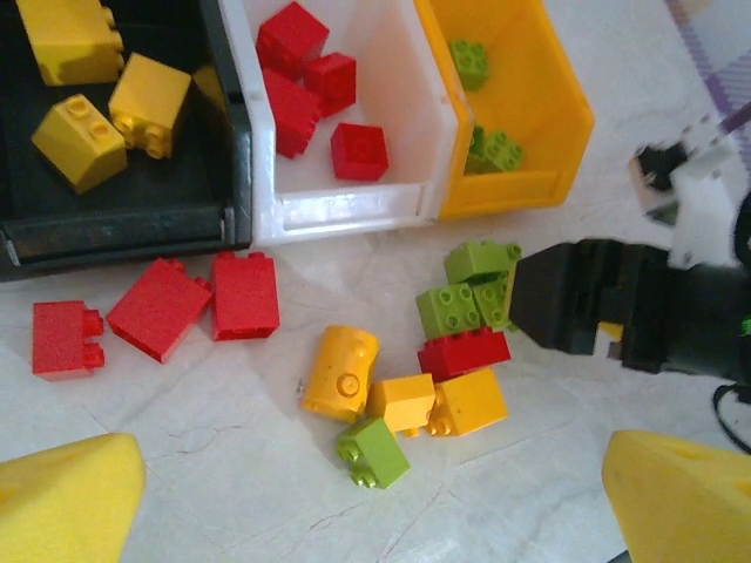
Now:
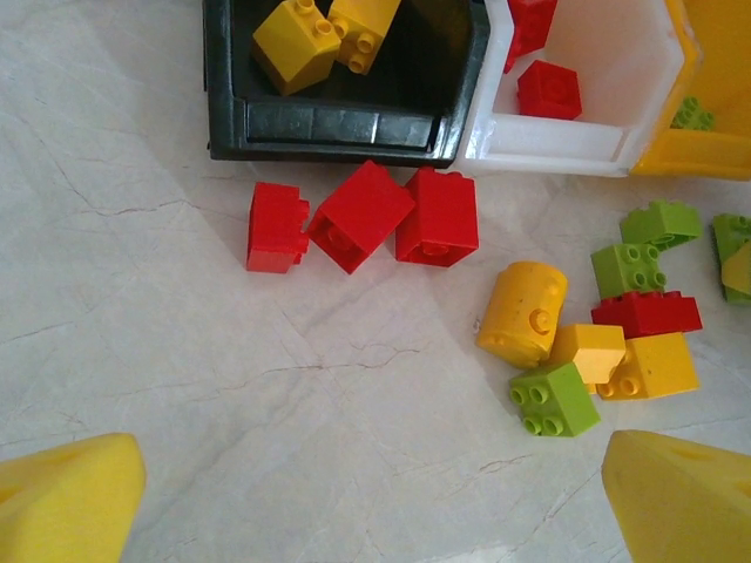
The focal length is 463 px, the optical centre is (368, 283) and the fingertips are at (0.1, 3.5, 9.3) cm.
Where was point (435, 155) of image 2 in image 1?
[229, 241]
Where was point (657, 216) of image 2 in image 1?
[467, 257]
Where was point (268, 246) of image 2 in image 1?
[54, 366]
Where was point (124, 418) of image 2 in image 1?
out of view
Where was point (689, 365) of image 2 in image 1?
[498, 396]
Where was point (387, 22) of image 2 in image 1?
[173, 113]
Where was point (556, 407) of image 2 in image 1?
[367, 463]
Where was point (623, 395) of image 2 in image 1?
[441, 435]
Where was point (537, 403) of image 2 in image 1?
[352, 461]
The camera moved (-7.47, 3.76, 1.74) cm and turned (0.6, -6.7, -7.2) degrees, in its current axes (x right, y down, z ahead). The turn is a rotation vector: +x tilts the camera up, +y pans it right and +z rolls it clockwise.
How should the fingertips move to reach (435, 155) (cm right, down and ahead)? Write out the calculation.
Match in image 1: (229, 241)
Lens distortion: small
Without the rotation = (229, 241) rotated by (-0.6, 6.7, 7.2) degrees = (292, 234)
Shift in x = 292 - 435 = -143 px
Pixels from centre = 292 - 368 = -76 px
Depth = (focal length * move right - pixels from centre * move ahead) / shift = (463 * (-7.47) - (-76) * 1.74) / (-143) = (-3458.61 - (-132.24)) / (-143) = -3326.37 / (-143) = 23.3 cm
Right of the camera = (x - centre x) * depth / focal length = (435 - 368) * 23.3 / 463 = 3.4 cm
Down from the camera = (y - centre y) * depth / focal length = (155 - 283) * 23.3 / 463 = -6.4 cm
Offset = (right, down, depth) - fingertips = (3.4, -6.4, 23.3) - (0.1, 3.5, 9.3) = (3.3, -9.9, 14.0) cm
Between the fingers? no
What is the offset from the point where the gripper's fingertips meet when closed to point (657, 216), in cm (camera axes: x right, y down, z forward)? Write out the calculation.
Match in image 1: (467, 257)
Lens distortion: small
Without the rotation = (467, 257) rotated by (-0.6, 6.7, 7.2) degrees = (527, 278)
Shift in x = 527 - 657 = -130 px
Pixels from centre = 527 - 368 = 159 px
Depth = (focal length * move right - pixels from centre * move ahead) / shift = (463 * (-7.47) - 159 * 1.74) / (-130) = (-3458.61 - 276.66) / (-130) = -3735.27 / (-130) = 28.7 cm
Right of the camera: about 18.1 cm
Down from the camera: about -4.2 cm
Offset = (right, down, depth) - fingertips = (18.1, -4.2, 28.7) - (0.1, 3.5, 9.3) = (18.0, -7.7, 19.4) cm
Between the fingers? no
